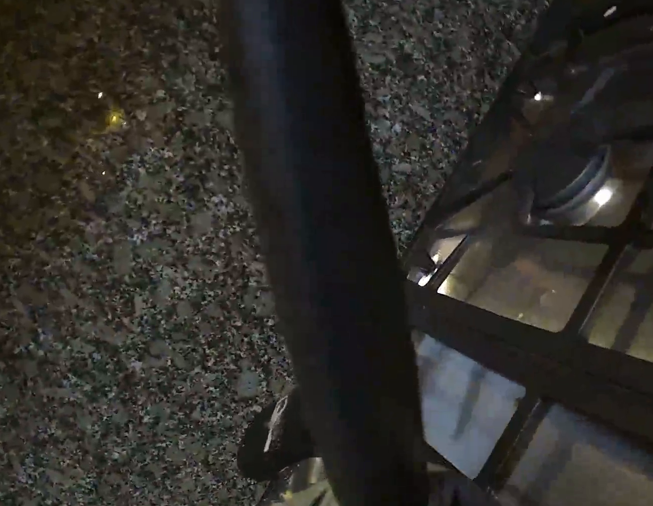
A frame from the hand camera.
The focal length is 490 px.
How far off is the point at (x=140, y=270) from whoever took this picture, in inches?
about 18.1in
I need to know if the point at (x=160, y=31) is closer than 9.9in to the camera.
no
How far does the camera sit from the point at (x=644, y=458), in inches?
about 7.9in
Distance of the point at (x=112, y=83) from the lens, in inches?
about 17.5in
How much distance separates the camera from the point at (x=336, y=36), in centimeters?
about 7.0cm
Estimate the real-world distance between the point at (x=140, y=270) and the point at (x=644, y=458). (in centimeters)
about 42.2cm
